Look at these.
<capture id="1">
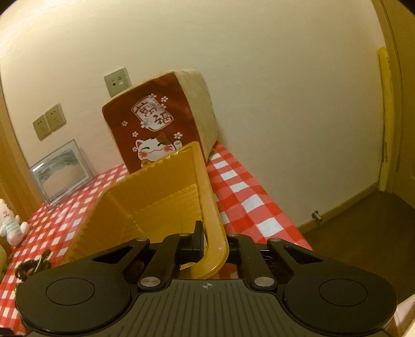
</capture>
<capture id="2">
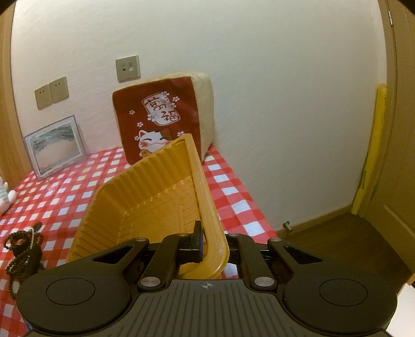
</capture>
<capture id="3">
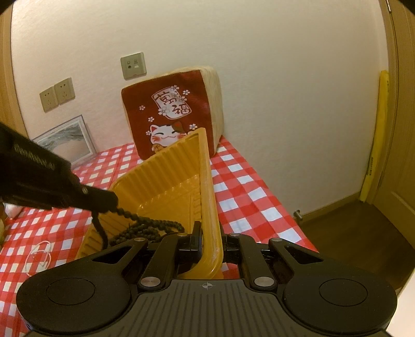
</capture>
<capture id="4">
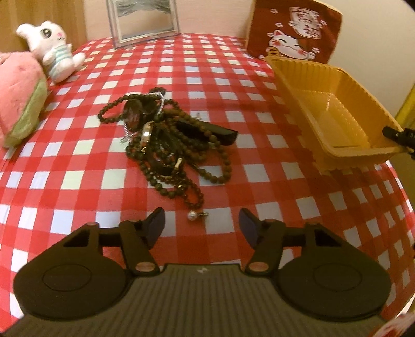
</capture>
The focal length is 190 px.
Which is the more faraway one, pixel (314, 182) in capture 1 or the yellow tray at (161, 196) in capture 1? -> pixel (314, 182) in capture 1
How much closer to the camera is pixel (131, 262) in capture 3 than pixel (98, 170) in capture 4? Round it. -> 0.14m
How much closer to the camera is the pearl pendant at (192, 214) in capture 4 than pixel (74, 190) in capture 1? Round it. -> 0.40m
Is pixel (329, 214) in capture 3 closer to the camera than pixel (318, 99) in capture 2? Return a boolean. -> false
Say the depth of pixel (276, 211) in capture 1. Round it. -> 0.25m
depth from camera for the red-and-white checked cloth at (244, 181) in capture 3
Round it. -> 0.38m
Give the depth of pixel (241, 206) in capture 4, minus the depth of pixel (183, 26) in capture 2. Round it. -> -0.33m
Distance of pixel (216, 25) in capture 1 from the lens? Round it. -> 0.53m
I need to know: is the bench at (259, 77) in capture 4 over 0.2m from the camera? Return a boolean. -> true
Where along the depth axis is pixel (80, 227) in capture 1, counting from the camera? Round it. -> 0.22m
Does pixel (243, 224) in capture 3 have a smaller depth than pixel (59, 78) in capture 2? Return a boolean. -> true
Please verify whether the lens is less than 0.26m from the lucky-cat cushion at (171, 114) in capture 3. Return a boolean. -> false
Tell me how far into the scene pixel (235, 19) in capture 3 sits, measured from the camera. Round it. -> 0.54m
